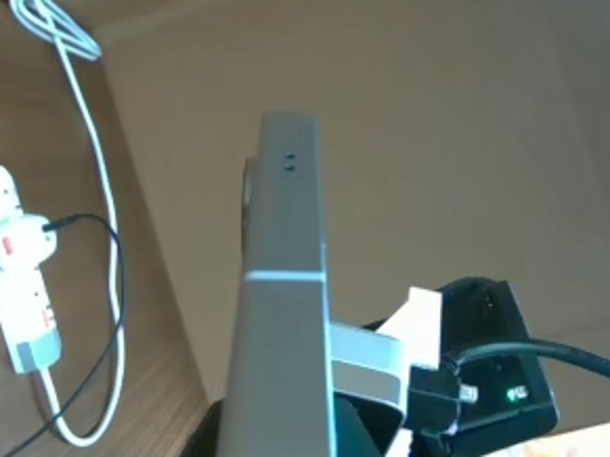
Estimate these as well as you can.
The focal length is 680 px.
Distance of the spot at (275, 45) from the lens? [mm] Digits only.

995

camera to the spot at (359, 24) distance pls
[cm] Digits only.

97.3

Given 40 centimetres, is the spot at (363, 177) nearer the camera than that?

No

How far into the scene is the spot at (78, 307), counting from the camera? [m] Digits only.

0.788

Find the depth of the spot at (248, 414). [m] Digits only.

0.069

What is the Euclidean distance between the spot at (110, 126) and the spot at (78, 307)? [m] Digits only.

0.321

